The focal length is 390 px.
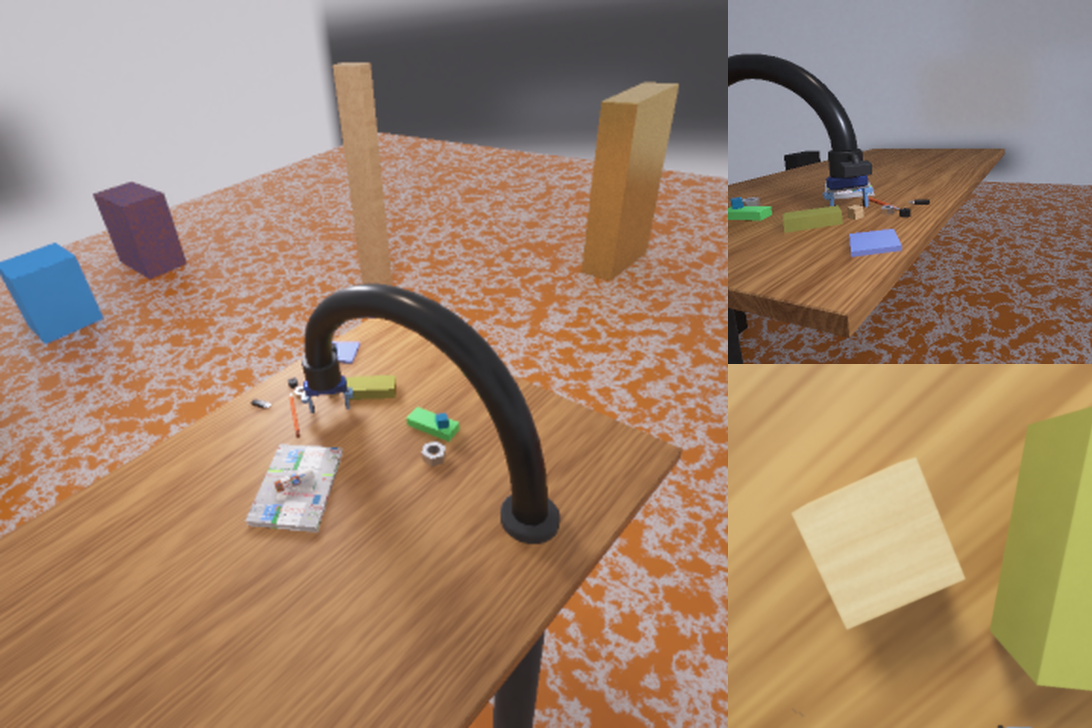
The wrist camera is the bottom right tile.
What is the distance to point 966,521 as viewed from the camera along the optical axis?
9.2cm

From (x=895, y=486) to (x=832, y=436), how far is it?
0.027 meters

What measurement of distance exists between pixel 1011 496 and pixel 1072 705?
56 millimetres

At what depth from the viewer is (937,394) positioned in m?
0.086

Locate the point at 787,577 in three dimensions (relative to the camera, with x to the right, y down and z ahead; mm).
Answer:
(-29, 7, 89)

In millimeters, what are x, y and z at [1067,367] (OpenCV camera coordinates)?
(33, -38, 89)

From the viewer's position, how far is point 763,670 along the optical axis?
0.301ft

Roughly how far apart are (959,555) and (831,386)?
0.155 feet

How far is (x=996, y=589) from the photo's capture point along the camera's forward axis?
0.096m

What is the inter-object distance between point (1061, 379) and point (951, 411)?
24mm

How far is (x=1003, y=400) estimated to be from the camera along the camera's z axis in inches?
3.48

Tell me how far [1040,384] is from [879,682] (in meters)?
0.078

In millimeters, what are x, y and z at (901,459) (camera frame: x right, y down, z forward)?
(-2, -19, 88)

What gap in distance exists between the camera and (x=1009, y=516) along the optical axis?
0.093 meters

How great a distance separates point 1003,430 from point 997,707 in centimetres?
6.7

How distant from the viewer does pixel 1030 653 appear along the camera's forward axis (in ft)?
0.252

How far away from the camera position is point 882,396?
0.085 m

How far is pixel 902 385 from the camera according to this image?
0.278ft
